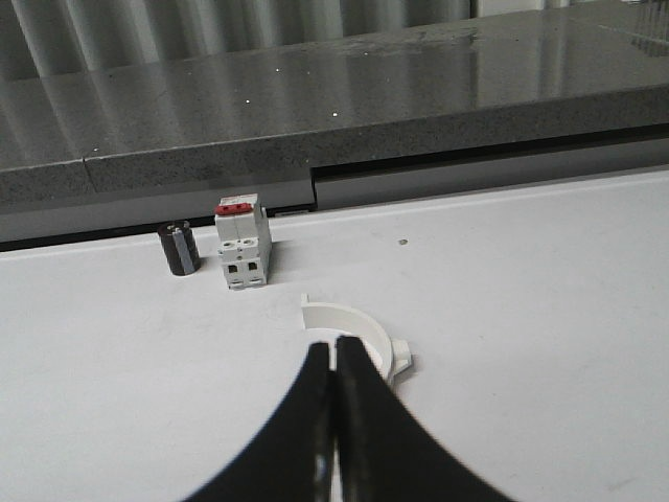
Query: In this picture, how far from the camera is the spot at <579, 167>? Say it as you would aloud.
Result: Fifty-six centimetres.
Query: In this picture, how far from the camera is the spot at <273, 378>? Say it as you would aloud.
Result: Thirty-six centimetres.
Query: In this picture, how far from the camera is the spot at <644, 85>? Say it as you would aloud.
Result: Fifty-one centimetres.
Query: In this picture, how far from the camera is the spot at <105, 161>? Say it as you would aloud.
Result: Fifty-three centimetres.
